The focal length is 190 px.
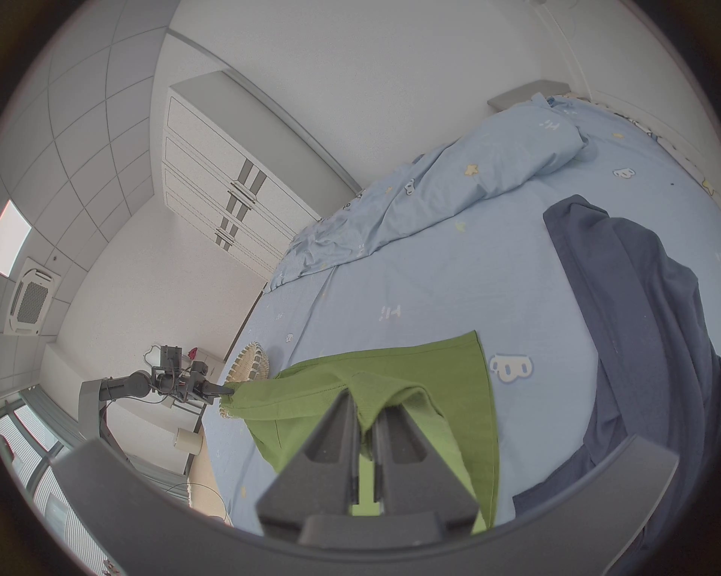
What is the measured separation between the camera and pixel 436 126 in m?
0.97

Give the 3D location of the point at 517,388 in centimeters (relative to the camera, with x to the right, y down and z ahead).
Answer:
(17.4, 11.0, 16.4)

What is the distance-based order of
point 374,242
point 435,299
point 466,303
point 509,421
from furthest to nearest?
point 374,242, point 435,299, point 466,303, point 509,421

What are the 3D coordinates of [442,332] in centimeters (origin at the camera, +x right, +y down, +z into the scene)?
(12.4, 6.5, 27.3)

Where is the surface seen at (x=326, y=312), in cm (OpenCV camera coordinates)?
(-9.2, 6.8, 54.1)

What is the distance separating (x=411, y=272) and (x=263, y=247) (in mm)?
1809

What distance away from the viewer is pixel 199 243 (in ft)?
8.61

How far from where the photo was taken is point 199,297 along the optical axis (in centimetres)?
273.4

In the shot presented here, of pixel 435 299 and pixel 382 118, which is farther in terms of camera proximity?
pixel 382 118

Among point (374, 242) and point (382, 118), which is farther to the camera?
point (382, 118)

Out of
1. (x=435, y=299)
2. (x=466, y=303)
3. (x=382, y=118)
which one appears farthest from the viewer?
(x=382, y=118)

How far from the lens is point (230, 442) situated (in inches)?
19.25

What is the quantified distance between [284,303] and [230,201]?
3.895 feet

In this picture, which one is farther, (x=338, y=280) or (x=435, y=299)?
(x=338, y=280)

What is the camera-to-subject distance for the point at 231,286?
3050 millimetres

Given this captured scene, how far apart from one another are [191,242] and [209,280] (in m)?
0.71

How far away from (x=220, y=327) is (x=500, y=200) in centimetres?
385.1

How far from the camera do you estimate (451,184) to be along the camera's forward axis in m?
0.39

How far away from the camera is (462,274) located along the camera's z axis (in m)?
0.31

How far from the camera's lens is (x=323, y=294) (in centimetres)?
63.0

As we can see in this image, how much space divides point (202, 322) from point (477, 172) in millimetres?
3842

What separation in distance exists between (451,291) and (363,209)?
0.49 meters

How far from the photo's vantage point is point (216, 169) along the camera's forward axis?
1103 mm
